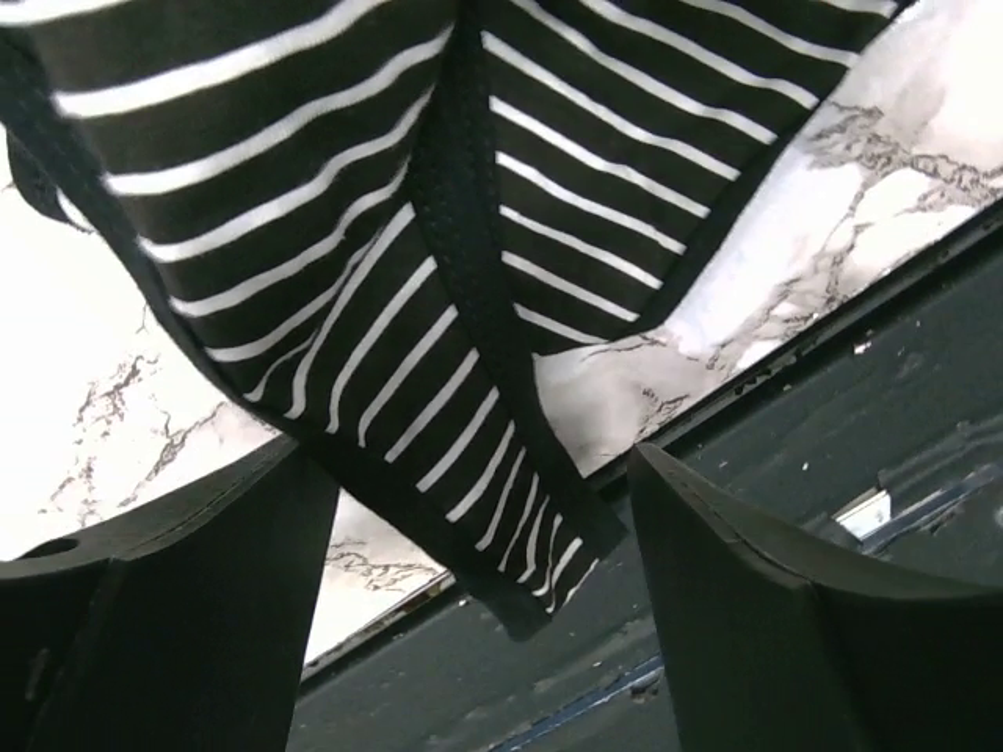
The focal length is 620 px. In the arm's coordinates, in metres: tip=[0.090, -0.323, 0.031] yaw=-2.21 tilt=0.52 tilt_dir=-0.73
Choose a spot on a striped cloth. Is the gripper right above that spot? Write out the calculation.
Striped cloth: pixel (259, 133)
Going straight down, the gripper lands at: (479, 460)
Error right in the picture ≈ -0.027 m
Error up in the picture ≈ 0.072 m
Picture right, in the arm's axes = (cos(yaw), sin(yaw)) = (cos(-2.21), sin(-2.21)) = (-0.597, -0.803)
Picture up, in the arm's axes = (-sin(yaw), cos(yaw)) = (0.803, -0.597)
Move = error right × picture right + error up × picture up = -0.027 × (-0.597, -0.803) + 0.072 × (0.803, -0.597) = (0.074, -0.021) m
Goal = tip + move = (0.090, -0.323) + (0.074, -0.021) = (0.164, -0.344) m
Length of the move = √(0.074² + (-0.021)²) = 0.077 m
Lined up (within 0.02 m)? 0.077 ≥ 0.02, so no
